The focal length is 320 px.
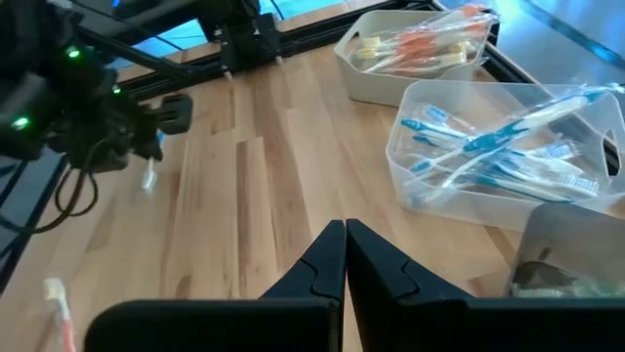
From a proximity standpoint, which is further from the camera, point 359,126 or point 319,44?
point 319,44

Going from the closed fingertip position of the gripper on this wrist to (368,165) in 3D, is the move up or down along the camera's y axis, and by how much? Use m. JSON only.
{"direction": "up", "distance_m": 0.032}

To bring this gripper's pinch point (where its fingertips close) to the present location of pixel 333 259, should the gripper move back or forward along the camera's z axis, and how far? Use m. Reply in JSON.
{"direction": "back", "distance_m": 0.036}

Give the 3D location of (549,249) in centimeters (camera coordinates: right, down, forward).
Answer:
(20.5, 6.6, 28.0)

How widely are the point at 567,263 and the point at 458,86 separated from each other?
21.2cm

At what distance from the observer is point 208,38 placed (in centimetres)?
75.4

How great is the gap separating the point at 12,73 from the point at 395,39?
44.8 cm

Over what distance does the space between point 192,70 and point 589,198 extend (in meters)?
0.654

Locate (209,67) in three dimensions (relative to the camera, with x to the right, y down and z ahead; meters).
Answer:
(-0.221, -0.218, 0.639)

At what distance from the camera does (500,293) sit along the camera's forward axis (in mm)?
284

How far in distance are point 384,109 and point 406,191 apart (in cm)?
19.1

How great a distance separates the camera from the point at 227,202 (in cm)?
42.1

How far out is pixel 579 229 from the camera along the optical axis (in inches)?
9.69

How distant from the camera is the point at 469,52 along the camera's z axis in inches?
15.51

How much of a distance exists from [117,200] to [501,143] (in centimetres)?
51.0

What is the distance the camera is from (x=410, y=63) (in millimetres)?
454

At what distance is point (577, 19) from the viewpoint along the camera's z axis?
6.443 feet

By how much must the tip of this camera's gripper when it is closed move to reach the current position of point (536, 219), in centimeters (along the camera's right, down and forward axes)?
(16.3, 1.6, 14.2)

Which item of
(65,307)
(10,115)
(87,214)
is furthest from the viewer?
(87,214)

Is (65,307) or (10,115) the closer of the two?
(10,115)

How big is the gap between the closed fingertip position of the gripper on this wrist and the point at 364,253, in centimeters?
3.1

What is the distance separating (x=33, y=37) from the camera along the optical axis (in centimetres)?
27.0

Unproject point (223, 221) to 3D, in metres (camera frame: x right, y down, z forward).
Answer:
(-0.122, 0.058, 0.403)

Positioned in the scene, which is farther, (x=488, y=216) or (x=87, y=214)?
(x=87, y=214)

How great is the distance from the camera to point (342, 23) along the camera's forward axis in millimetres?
663

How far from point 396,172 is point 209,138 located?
0.336 meters

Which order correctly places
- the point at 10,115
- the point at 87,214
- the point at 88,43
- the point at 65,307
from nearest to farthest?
the point at 10,115 < the point at 65,307 < the point at 87,214 < the point at 88,43
